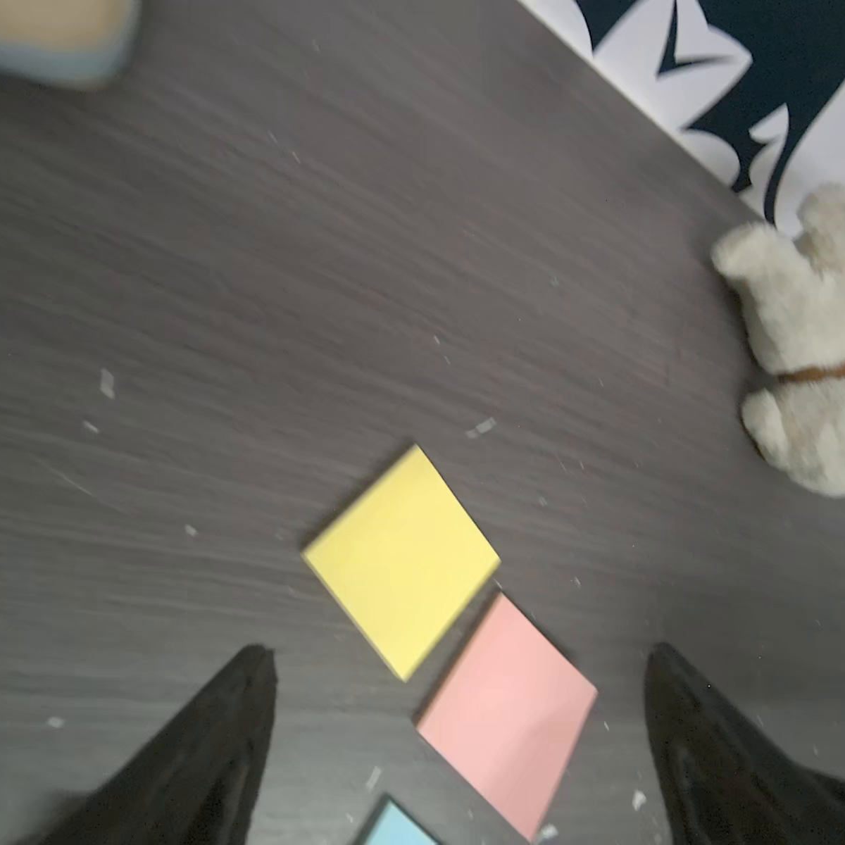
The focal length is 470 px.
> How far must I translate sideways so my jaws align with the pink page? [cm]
3.0 cm to the right
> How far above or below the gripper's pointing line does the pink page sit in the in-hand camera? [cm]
16.6 cm down
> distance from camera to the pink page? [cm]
about 25.3 cm
